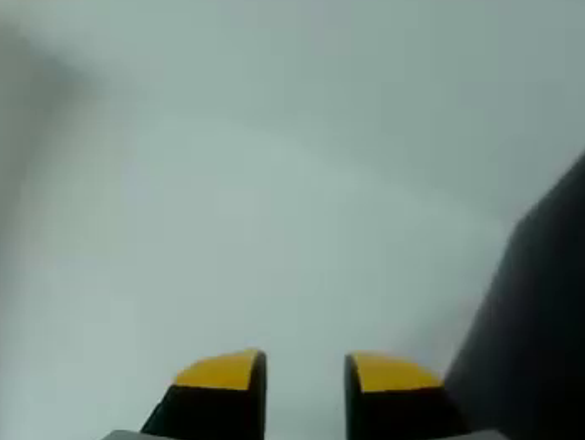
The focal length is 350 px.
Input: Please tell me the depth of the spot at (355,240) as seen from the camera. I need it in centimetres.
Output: 64.9 centimetres.
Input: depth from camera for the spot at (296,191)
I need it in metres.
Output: 0.712 metres.
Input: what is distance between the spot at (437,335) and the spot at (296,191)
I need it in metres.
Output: 0.388 metres.
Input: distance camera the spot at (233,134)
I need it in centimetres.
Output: 80.1 centimetres.
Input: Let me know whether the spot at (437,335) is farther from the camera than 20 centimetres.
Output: Yes.
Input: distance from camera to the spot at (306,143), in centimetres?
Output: 71.1 centimetres.
